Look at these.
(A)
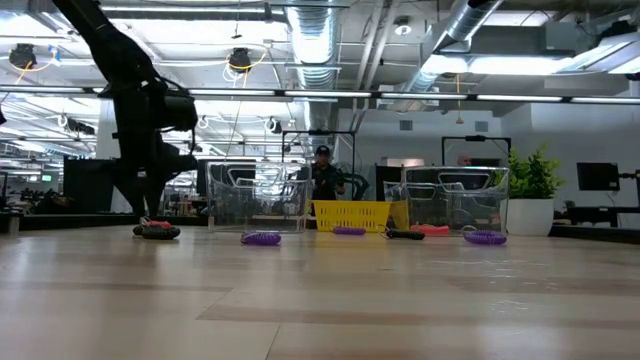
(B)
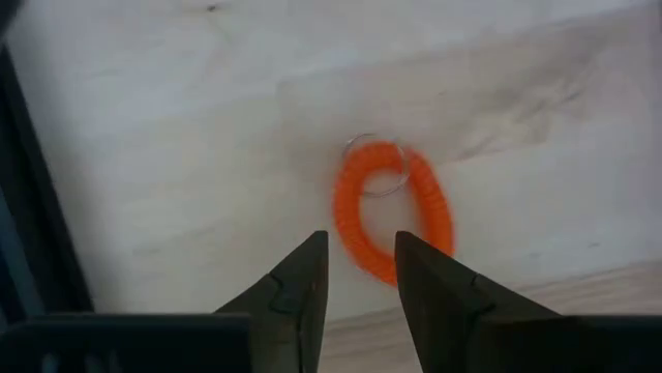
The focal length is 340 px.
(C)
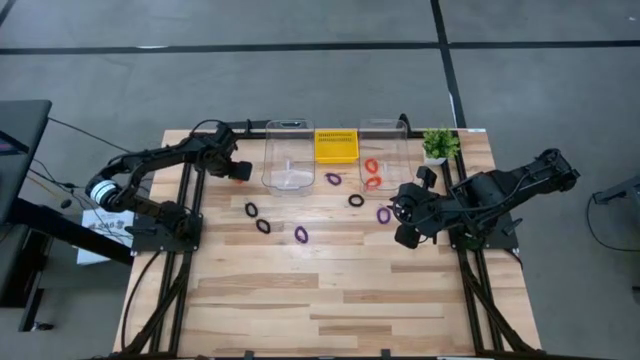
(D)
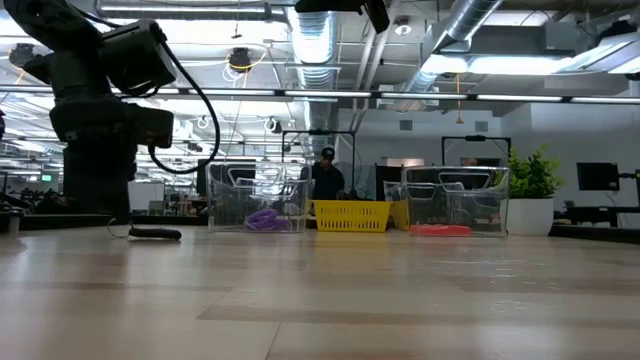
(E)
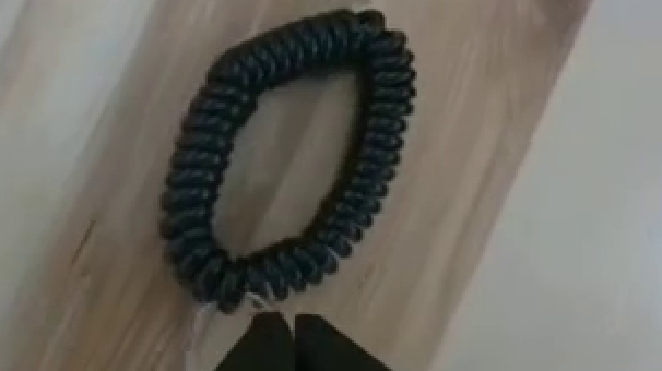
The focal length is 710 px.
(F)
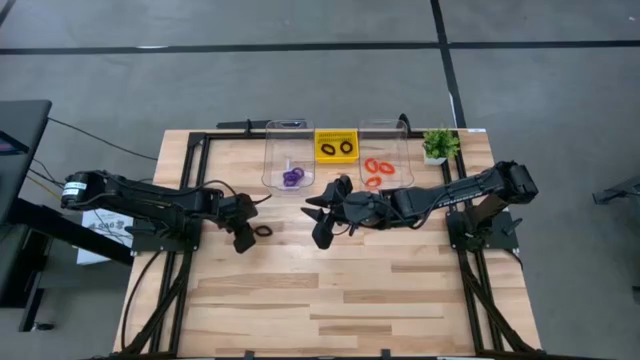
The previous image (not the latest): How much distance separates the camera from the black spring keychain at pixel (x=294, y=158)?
136 millimetres.
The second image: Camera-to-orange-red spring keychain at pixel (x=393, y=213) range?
138 millimetres.
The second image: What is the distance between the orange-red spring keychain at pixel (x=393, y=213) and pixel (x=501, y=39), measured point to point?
80 millimetres.
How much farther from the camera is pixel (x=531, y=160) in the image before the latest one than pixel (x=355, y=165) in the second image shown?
26 millimetres.
